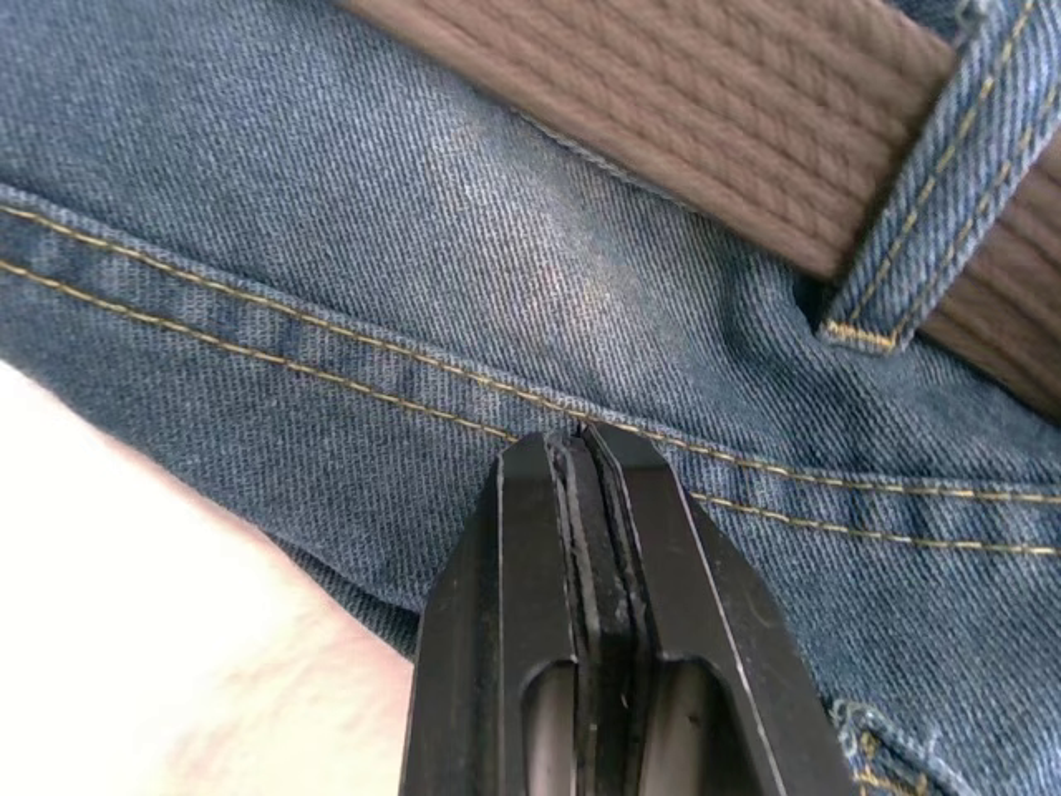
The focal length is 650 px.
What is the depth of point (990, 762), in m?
0.088
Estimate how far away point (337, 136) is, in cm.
9.4
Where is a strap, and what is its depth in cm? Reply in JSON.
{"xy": [775, 115], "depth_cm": 8.9}
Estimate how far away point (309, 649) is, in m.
0.104
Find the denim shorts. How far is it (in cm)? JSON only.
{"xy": [307, 269], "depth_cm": 9.4}
